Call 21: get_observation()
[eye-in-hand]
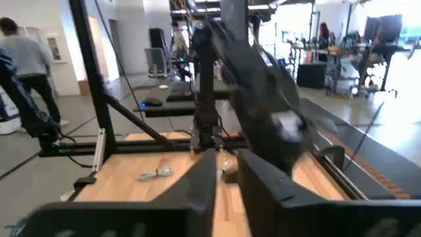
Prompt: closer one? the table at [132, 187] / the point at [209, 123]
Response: the table at [132, 187]

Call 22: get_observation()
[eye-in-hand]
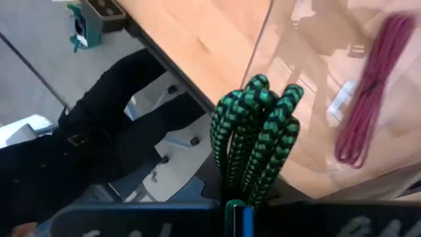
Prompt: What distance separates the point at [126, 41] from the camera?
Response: approx. 1.39 metres

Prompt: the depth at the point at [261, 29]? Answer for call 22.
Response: approx. 0.26 metres

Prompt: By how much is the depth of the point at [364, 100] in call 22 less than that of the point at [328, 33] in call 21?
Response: 4.62 metres

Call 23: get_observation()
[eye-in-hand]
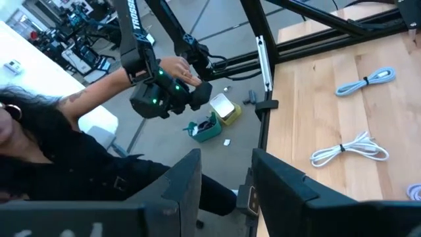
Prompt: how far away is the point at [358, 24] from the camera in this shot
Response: approx. 0.52 metres

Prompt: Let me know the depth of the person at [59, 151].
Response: approx. 0.61 metres

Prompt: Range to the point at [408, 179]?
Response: approx. 0.33 metres

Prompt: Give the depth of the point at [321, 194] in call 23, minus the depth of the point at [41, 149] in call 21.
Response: -0.74 metres

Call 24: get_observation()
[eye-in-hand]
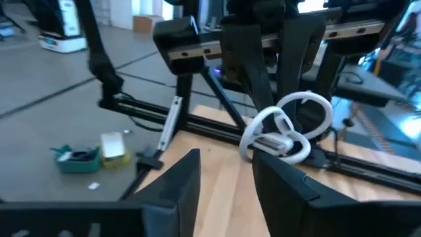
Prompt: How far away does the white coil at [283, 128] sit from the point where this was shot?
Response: approx. 0.14 metres

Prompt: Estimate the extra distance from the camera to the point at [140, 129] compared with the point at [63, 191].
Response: approx. 0.65 metres

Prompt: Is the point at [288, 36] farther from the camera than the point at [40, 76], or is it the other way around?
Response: the point at [40, 76]

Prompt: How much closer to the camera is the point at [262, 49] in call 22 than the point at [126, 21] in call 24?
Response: 4.75 metres

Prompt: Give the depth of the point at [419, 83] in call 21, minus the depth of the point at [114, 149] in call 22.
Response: 3.09 metres

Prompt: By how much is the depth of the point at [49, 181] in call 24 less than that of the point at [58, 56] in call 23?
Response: 2.65 metres

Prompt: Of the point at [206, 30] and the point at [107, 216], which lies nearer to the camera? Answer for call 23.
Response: the point at [107, 216]

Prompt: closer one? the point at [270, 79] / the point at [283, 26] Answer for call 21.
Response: the point at [270, 79]

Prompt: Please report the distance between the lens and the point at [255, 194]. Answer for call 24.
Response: approx. 0.47 metres

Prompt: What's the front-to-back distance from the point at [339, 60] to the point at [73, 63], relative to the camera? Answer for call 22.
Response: approx. 1.50 metres

